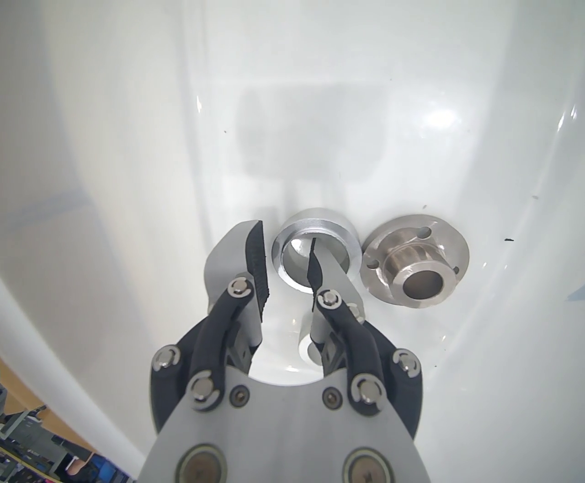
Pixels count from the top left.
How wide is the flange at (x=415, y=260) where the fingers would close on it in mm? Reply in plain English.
The flange at (x=415, y=260) has a width of 57 mm.
